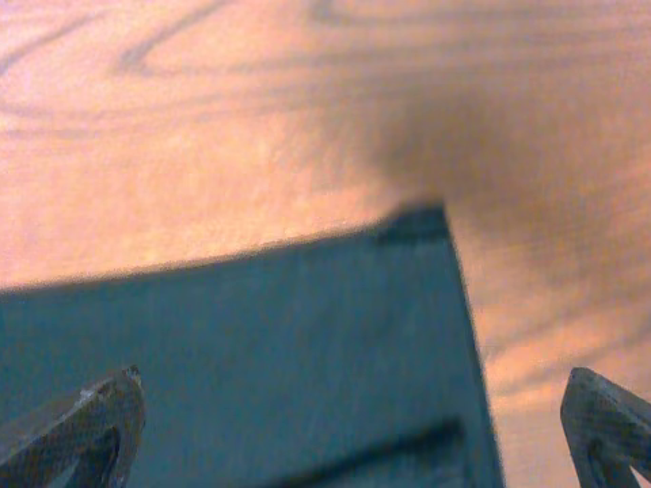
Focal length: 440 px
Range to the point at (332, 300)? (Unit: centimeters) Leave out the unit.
25.5

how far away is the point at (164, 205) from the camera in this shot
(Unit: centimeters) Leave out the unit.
28.0

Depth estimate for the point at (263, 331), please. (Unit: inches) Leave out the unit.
10.2

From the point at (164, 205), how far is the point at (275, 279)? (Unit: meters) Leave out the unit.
0.086

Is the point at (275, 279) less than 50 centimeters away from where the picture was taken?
Yes

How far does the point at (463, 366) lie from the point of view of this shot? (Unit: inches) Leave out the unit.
9.4

